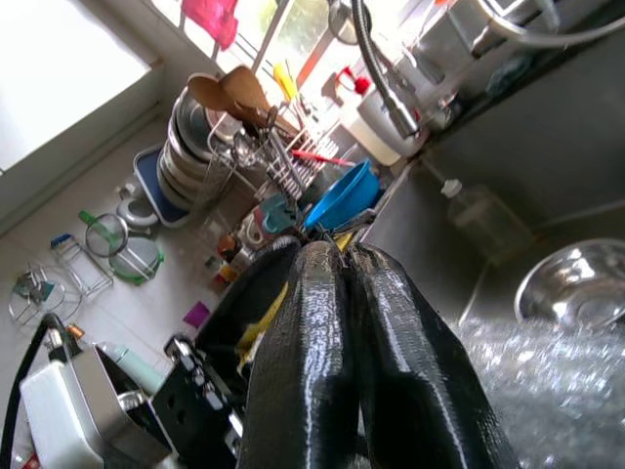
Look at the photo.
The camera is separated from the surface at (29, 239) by 101.3 cm.
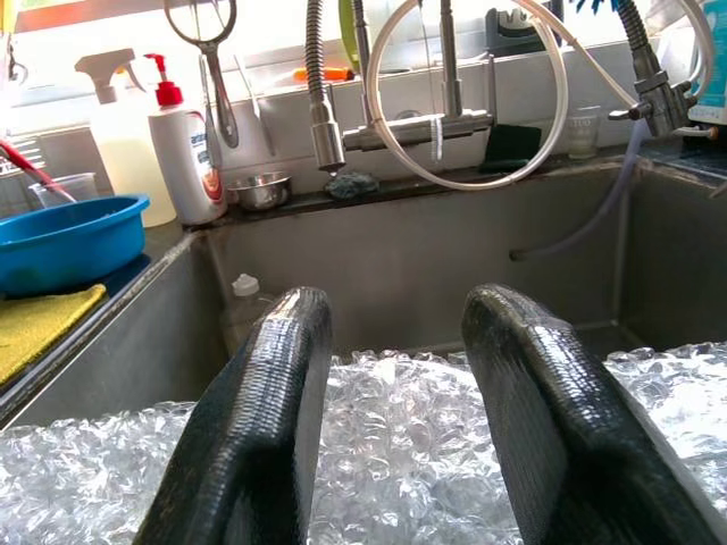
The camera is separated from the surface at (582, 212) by 55.6 cm.
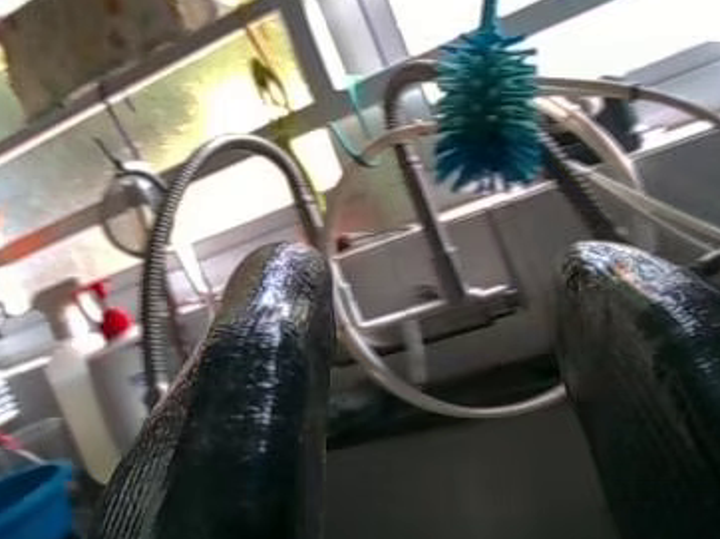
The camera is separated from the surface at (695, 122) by 54.0 cm.
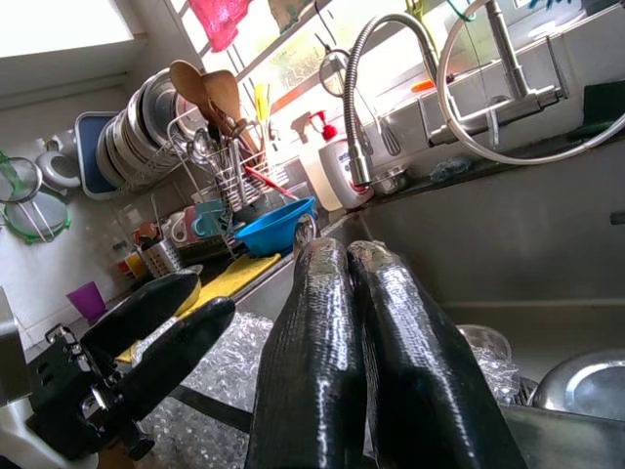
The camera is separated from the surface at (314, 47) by 74.4 cm.
